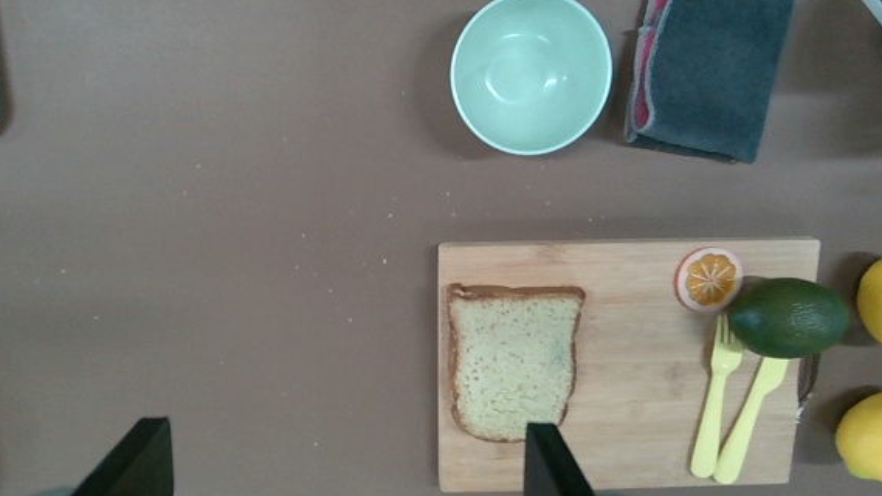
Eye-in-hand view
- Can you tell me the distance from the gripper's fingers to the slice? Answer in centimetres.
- ~37.9 centimeters
